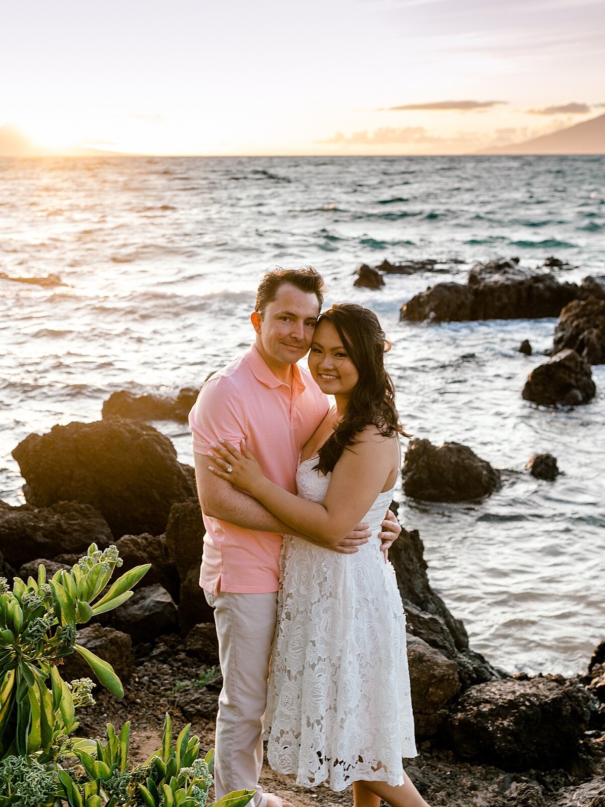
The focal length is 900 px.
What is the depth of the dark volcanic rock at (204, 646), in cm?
534.8
